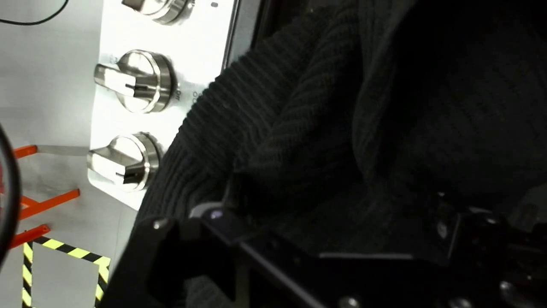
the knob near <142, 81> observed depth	0.7 feet.
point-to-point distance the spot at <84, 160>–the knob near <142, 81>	4.7 feet.
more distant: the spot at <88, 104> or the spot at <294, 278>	The spot at <88, 104>.
